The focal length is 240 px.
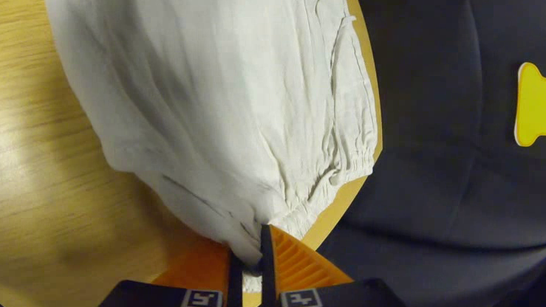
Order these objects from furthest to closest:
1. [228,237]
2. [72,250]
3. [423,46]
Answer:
[423,46]
[228,237]
[72,250]

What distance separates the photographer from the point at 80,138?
0.076 m

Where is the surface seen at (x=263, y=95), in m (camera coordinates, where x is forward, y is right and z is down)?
(0.145, -0.006, -0.041)

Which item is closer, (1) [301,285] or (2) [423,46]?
(1) [301,285]

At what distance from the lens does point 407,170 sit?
0.499m

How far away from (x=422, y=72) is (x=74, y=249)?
55.2cm

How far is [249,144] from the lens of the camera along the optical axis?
0.138 m

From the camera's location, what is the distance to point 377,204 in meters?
0.575

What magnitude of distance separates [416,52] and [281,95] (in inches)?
15.52

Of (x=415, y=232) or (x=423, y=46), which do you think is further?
(x=415, y=232)

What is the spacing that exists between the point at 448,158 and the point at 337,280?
0.486 metres

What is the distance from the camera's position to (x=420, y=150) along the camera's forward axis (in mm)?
460

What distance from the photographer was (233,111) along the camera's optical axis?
12.8 cm

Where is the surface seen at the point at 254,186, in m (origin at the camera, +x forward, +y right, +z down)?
(0.143, -0.011, 0.023)

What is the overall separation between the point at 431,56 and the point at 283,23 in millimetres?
376

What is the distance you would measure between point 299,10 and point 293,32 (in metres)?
0.031

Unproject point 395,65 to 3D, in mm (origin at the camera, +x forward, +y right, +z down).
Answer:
(418, 265, -197)

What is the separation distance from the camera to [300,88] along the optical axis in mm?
175

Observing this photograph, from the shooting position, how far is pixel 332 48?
0.225 metres

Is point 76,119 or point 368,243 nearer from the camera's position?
point 76,119

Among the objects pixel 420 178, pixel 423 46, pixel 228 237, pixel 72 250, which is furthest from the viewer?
pixel 420 178

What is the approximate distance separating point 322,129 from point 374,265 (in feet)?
1.638

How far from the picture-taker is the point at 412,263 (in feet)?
1.483
